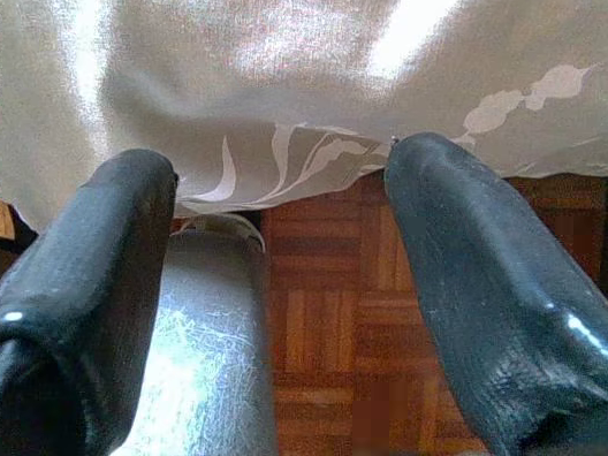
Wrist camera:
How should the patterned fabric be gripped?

Pinch a fold of it gently and lift slowly so it doesn't snag or tear.

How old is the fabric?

I can't tell the fabric's age from a photo.

closest to cam between pixel (434, 313) and the hanging sheet at (255, 77)?

pixel (434, 313)

in the picture how much farther away pixel (574, 14) is than pixel (50, 232)

approximately 2.5in

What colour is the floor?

Reddish brown

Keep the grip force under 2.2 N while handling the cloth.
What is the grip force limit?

2.2 N

